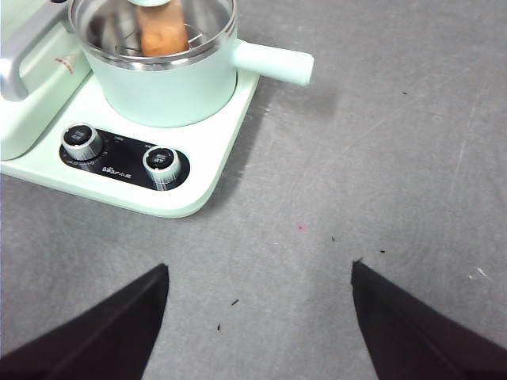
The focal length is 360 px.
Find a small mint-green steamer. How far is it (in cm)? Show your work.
Position in the image: (175, 90)
Opposite edges: (89, 63), (313, 63)
Size in the image = 313 - 89 = 224 px
Physical size ≈ 21.4 cm
Distance = focal length × physical size / size in the image = 360 × 21.4 / 224 = 34.4 cm
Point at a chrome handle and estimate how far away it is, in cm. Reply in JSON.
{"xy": [9, 74], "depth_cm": 33.4}
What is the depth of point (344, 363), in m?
0.33
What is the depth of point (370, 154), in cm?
44.9
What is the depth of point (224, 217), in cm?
39.7
